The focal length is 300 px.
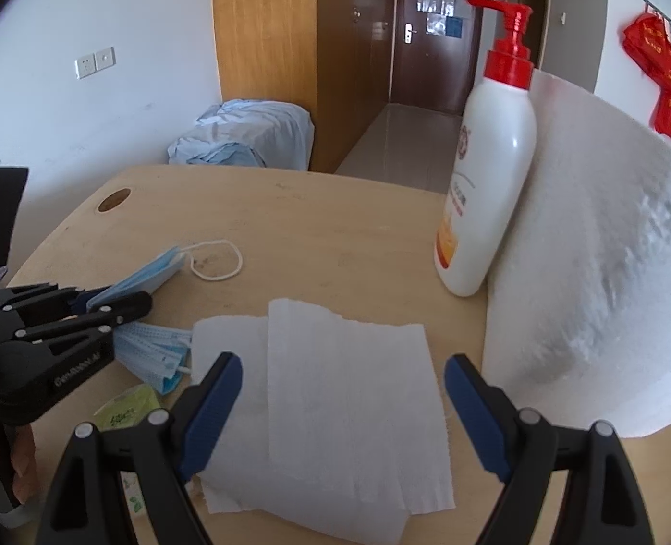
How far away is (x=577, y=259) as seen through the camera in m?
0.076

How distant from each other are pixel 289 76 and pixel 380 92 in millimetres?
1842

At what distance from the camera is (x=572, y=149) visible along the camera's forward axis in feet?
0.273

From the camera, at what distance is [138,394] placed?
0.125 meters

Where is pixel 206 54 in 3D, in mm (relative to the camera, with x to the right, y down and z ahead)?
(-674, -1124, 1098)

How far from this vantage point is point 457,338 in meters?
0.177

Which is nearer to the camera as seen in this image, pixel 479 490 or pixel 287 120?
pixel 479 490

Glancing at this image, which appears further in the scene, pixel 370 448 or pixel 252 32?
pixel 252 32

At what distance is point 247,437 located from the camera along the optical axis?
0.130 metres

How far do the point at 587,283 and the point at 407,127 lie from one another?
2.938 metres

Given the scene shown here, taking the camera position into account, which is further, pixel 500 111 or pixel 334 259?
pixel 334 259

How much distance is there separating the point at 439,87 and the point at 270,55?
2.644 m

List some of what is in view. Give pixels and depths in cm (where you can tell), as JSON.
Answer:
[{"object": "big paper-towel roll", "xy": [606, 286]}, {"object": "white lotion bottle", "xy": [486, 190], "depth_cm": 14.1}, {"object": "green tissue pack", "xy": [126, 406], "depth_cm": 11.6}]

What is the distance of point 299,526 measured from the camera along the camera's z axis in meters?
0.102

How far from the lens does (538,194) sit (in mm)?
120

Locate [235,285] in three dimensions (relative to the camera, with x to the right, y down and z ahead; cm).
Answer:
(-7.5, 1.0, 21.2)

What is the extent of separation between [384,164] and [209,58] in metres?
1.360

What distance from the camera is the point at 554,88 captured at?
0.098 metres
